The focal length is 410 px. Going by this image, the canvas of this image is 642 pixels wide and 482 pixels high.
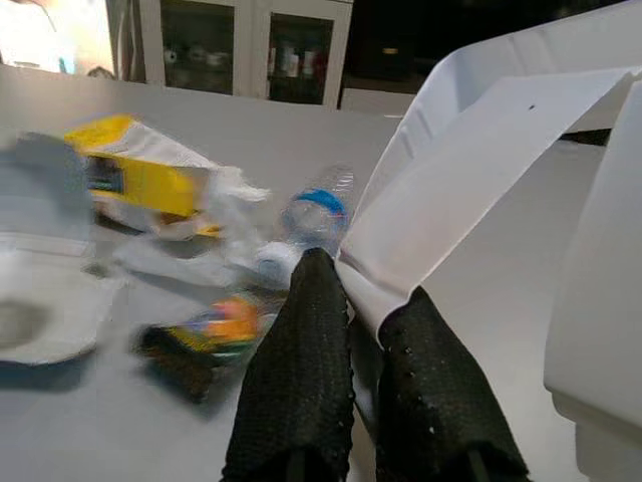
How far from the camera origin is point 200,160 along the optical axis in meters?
0.390

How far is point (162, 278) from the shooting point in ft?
0.966

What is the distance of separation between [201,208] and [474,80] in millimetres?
217

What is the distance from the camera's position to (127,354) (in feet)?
0.776

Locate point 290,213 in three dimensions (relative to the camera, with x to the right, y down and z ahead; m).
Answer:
(-0.022, -0.019, 0.338)

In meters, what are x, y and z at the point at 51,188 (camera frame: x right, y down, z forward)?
(-0.184, -0.033, 0.282)

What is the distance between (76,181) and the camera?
27.8 centimetres

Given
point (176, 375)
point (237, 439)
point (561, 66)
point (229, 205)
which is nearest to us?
point (237, 439)

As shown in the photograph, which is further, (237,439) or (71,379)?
(71,379)

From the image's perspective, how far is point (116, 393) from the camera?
0.215 m

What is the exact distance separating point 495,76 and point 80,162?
0.850 feet

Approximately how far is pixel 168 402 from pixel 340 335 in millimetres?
186

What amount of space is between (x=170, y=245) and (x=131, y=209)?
0.047m

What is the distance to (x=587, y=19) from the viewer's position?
96 mm

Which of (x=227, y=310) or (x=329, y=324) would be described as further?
(x=227, y=310)

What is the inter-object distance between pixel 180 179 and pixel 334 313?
24.7cm

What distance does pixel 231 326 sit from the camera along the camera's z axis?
22.1 centimetres

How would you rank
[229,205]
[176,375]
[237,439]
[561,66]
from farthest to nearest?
[229,205] → [176,375] → [561,66] → [237,439]

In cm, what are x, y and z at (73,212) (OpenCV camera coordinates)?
(-17.1, -1.7, 28.6)

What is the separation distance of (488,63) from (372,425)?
104 millimetres

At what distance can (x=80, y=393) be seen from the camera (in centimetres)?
21.2

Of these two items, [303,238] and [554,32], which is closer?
[554,32]

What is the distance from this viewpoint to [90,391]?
21.4 cm
